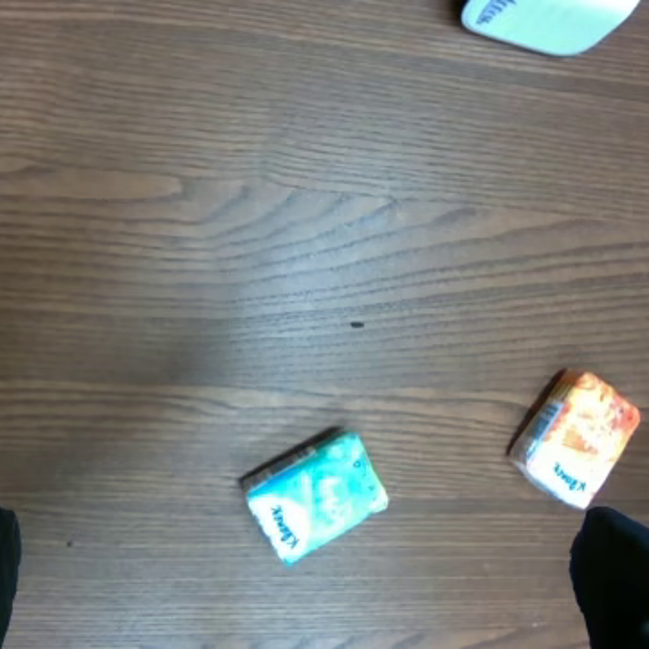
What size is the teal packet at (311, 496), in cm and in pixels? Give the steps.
True span: about 7.2 cm
Opposite edges: (261, 524), (370, 465)
Span in pixels = sqrt((370 - 261)^2 + (524 - 465)^2) = 124 px
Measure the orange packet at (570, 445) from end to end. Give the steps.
True span: about 7.7 cm
Opposite edges: (541, 487), (611, 388)
Span in pixels = sqrt((611 - 541)^2 + (487 - 388)^2) = 121 px
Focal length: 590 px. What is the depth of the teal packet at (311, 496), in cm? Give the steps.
Distance = focal length * true span / span in pixels = 590 * 7.2 / 124 = 34.3 cm
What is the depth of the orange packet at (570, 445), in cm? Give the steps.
Distance = focal length * true span / span in pixels = 590 * 7.7 / 121 = 37.5 cm
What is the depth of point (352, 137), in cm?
36.3
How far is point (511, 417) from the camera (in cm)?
39.3
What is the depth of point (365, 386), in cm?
37.3
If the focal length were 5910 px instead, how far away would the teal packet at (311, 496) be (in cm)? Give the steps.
Distance = focal length * true span / span in pixels = 5910 * 7.2 / 124 = 343.2 cm
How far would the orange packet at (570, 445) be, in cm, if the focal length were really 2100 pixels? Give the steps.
Distance = focal length * true span / span in pixels = 2100 * 7.7 / 121 = 133.6 cm
